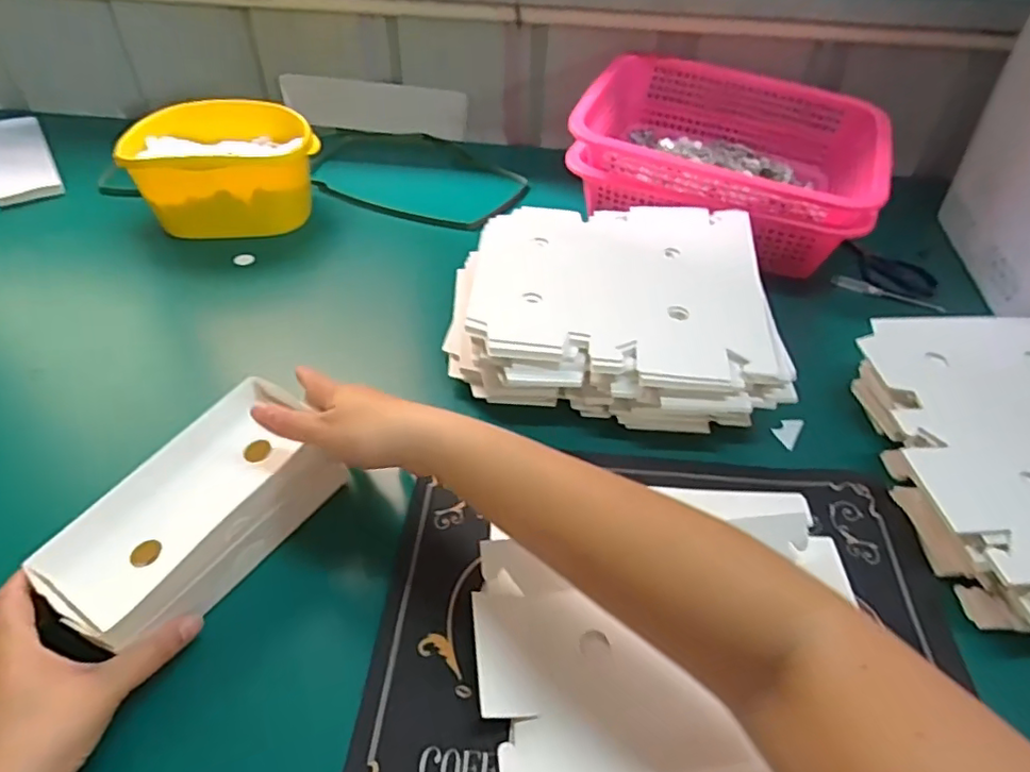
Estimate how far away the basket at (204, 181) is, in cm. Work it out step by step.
Edge pixels: (112, 150), (319, 150)
Physical size ≈ 25.8 cm
Size in the image = 319 − 112 = 207 px
Focal length ≈ 620 px
Depth = focal length × physical size ÷ size in the image = 620 × 25.8 ÷ 207 = 77.3 cm
